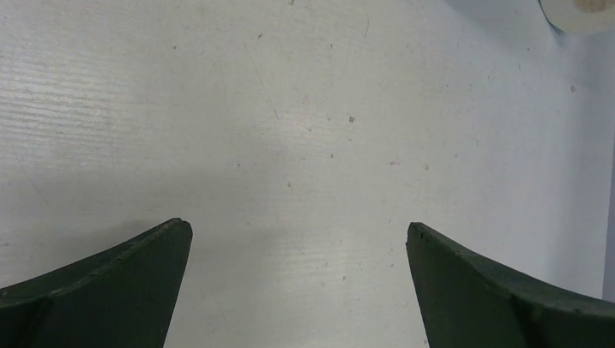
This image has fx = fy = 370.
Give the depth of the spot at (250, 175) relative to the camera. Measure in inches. 8.7
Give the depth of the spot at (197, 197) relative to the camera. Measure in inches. 8.0
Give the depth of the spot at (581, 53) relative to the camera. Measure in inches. 19.9
